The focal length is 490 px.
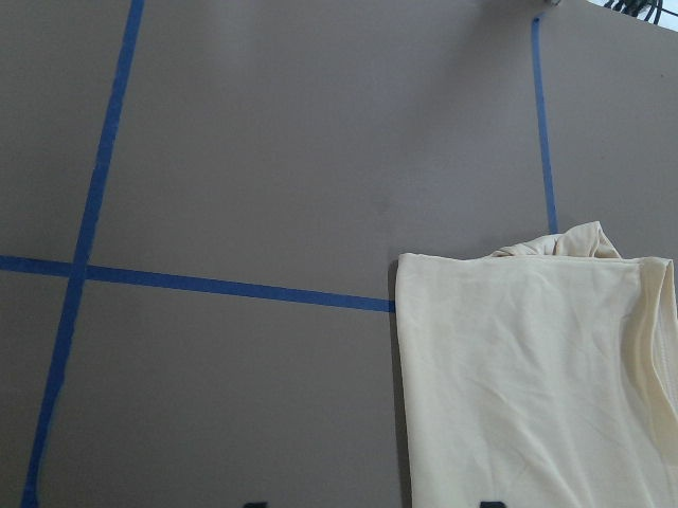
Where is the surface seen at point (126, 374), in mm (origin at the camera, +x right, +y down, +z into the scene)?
(-141, 78, 327)

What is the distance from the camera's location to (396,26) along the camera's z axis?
48.6 centimetres

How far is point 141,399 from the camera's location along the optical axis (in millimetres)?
325

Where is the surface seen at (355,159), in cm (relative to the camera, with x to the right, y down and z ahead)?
(1.4, -8.5, 42.8)

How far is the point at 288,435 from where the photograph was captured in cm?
34.7

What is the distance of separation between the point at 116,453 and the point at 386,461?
185 mm

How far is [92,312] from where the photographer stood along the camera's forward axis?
1.087 feet

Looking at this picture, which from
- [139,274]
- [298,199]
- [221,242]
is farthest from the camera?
[298,199]

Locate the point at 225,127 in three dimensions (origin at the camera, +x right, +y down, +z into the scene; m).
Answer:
(-0.093, -0.105, 0.399)

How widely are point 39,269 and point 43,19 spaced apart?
0.657 ft

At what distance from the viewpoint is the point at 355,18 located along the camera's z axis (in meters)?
0.473

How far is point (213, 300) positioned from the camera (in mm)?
358

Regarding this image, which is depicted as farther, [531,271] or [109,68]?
[531,271]

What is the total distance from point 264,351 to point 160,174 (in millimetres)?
155

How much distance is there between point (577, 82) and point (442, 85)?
0.175 m

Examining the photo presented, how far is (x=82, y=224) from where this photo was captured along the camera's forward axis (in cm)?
34.5

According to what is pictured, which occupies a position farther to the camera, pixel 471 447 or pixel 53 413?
pixel 471 447

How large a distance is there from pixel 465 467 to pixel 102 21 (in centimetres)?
45.3

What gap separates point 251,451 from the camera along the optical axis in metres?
0.336

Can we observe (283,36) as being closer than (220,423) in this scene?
No

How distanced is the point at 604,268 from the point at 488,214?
0.125 m

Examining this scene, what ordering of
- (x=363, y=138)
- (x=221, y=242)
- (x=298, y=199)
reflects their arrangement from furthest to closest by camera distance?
(x=363, y=138) > (x=298, y=199) > (x=221, y=242)

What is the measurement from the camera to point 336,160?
42.2 centimetres
